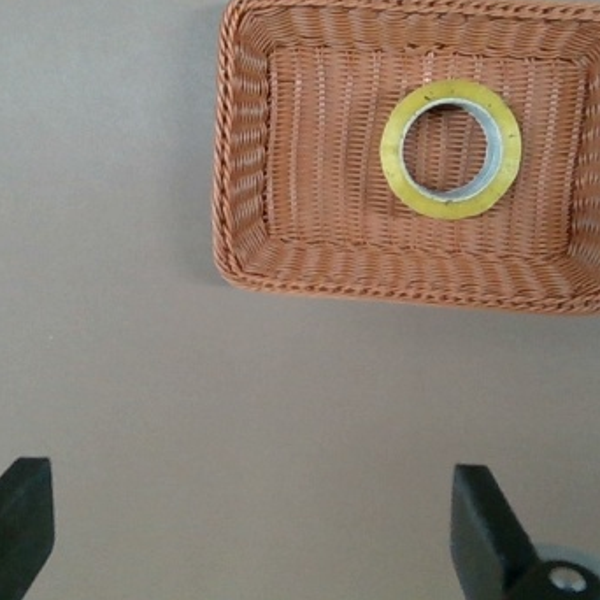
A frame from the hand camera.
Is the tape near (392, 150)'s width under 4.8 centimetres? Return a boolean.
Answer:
False
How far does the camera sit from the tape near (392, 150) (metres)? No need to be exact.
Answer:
0.55
